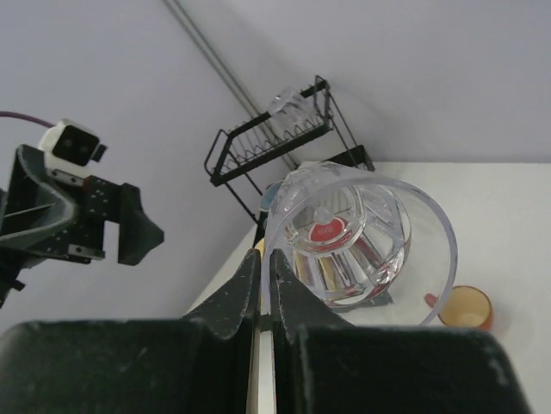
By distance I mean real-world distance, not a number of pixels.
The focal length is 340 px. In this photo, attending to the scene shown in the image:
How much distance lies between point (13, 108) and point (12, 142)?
2.64 inches

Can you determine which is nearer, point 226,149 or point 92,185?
point 92,185

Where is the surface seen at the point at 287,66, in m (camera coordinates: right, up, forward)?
(0.027, 0.328, 0.771)

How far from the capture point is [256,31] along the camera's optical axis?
0.742 metres

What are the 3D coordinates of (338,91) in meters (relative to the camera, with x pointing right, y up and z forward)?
(0.139, 0.258, 0.738)

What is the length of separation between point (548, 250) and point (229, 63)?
79.6cm

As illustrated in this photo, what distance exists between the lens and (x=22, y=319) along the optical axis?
701mm

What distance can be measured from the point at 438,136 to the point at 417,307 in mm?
609

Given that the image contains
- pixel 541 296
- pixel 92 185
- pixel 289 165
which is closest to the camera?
pixel 92 185

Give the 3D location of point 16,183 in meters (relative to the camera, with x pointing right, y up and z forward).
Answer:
(-0.239, 0.025, 0.307)

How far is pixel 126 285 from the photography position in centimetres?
82.4

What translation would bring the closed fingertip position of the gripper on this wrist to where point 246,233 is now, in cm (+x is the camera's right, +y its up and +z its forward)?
(-8.3, -5.0, 87.3)

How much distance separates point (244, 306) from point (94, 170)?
78.5cm

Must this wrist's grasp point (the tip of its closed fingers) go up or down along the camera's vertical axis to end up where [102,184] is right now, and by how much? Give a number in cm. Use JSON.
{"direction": "up", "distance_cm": 5.0}

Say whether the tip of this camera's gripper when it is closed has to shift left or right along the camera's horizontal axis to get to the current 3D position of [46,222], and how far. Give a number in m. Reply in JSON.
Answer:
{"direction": "left", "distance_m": 0.190}

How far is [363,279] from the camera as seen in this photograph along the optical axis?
0.541ft

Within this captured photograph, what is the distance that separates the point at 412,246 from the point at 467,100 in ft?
1.750

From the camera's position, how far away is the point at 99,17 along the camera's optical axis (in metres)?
0.723

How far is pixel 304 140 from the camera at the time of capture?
594mm

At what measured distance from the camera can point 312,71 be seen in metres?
0.736

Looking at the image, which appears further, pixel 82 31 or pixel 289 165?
pixel 289 165

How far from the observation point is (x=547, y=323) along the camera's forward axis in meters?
0.415

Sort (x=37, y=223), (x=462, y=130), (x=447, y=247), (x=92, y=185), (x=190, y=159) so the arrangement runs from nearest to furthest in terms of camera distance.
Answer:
(x=447, y=247), (x=37, y=223), (x=92, y=185), (x=462, y=130), (x=190, y=159)

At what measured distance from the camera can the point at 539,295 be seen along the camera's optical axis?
17.33 inches

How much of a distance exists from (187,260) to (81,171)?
555 millimetres

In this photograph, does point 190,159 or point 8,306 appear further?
point 190,159

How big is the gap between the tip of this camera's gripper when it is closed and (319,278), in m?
0.035
